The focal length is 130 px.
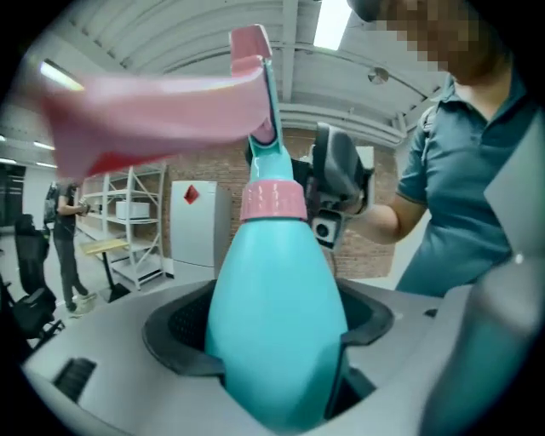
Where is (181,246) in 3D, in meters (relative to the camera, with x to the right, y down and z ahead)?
(-0.897, 0.283, 1.126)

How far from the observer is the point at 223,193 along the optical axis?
131.5 centimetres

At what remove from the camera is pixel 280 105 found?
3.918 feet

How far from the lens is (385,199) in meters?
1.570

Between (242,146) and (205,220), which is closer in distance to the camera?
(205,220)

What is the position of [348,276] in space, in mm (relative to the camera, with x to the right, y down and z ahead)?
(1141, 859, 1648)

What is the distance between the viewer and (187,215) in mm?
1108

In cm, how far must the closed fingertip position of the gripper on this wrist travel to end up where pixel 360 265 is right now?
211.4

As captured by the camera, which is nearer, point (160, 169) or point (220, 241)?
point (220, 241)

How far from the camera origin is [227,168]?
1.671m

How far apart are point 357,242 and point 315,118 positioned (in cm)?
173.9

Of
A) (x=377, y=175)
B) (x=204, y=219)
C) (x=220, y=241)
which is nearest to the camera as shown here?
(x=204, y=219)

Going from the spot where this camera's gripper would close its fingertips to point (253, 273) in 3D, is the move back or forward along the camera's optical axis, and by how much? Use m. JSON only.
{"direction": "back", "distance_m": 0.026}

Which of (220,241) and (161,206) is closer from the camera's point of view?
(220,241)

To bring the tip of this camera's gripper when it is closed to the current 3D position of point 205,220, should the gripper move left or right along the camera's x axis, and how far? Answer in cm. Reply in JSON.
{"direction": "left", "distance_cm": 61.3}

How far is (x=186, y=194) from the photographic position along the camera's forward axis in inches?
43.02

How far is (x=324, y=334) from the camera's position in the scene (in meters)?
0.072

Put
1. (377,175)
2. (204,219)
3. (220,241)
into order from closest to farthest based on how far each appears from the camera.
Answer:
(204,219), (220,241), (377,175)

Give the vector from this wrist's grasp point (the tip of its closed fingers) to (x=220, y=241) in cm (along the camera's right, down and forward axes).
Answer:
(-55.1, 19.1, 119.0)

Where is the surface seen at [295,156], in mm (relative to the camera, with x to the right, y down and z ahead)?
(327, -835, 1615)

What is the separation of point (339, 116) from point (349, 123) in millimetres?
221

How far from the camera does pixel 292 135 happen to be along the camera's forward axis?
1606 mm

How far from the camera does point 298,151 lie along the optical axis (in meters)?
1.611

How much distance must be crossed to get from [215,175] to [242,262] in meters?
1.887

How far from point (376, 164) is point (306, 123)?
3.991ft

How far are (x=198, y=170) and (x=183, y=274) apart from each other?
141.9 centimetres

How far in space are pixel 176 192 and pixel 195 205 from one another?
0.862ft
